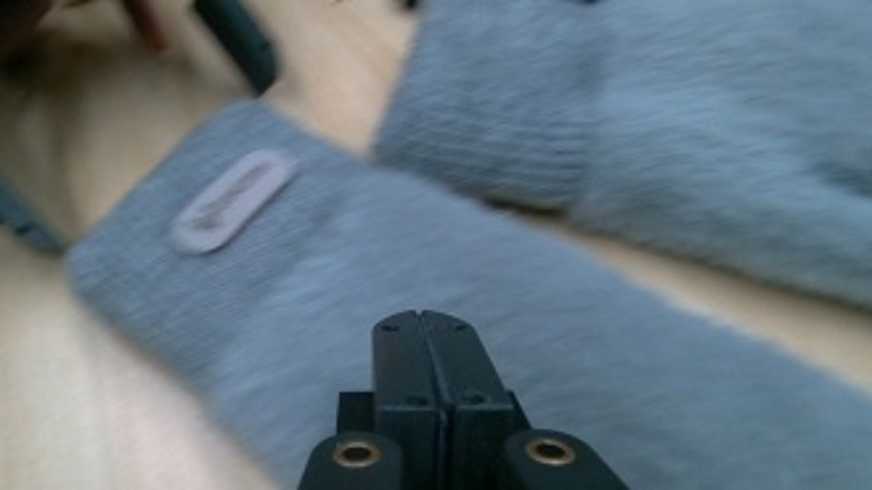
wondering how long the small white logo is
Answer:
The longest side of the small white logo is approximately 1.7 inches.
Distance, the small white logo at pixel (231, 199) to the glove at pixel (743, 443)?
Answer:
The vector from the small white logo at pixel (231, 199) to the glove at pixel (743, 443) has a length of 5.6 inches.
